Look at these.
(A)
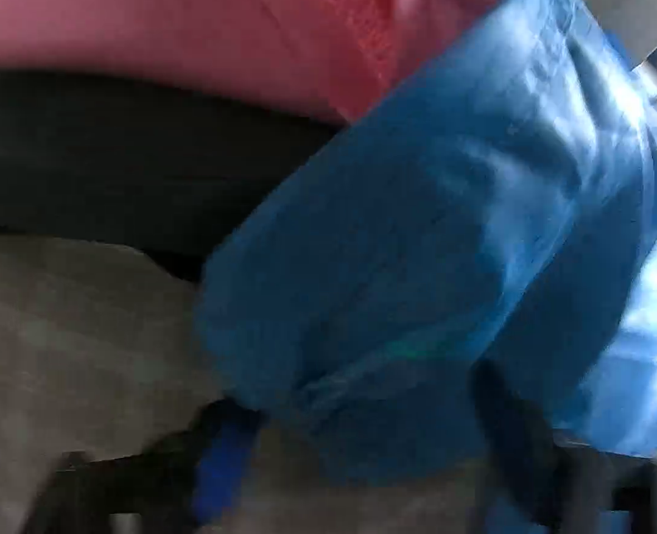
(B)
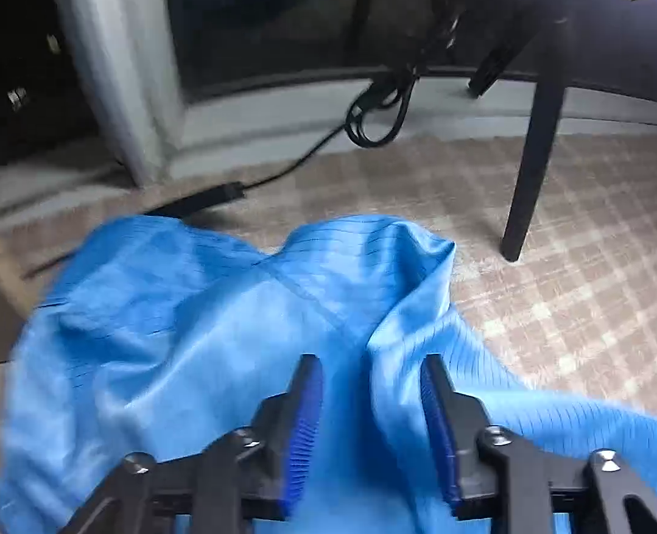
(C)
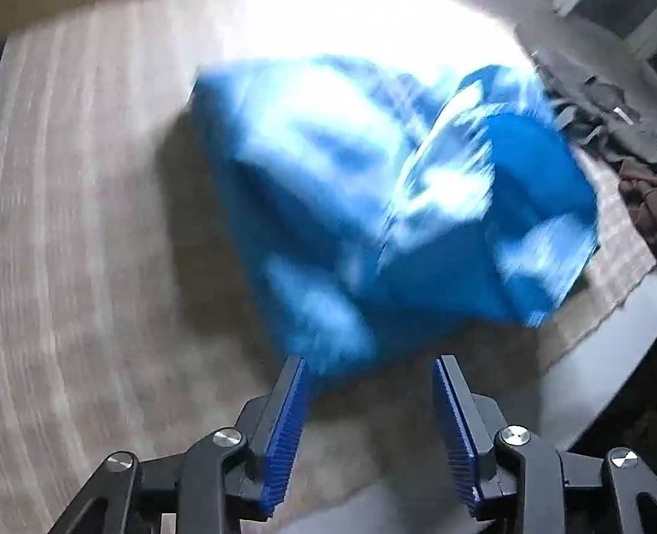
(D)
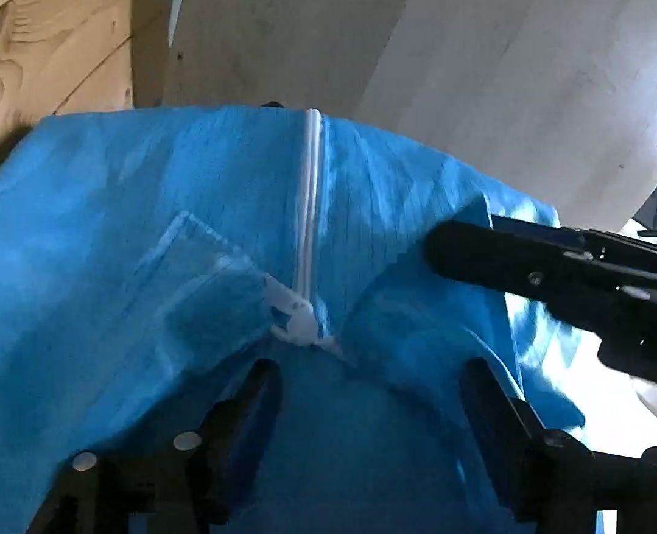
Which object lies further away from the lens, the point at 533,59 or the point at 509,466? The point at 533,59.
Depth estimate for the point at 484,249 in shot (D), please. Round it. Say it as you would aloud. Eleven centimetres.
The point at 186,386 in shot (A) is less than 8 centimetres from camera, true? No.
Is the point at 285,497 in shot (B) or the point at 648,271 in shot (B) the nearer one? The point at 285,497 in shot (B).
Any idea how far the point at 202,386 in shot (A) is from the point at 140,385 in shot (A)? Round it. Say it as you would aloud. Three centimetres.
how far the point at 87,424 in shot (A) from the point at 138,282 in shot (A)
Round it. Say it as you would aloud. Eight centimetres.
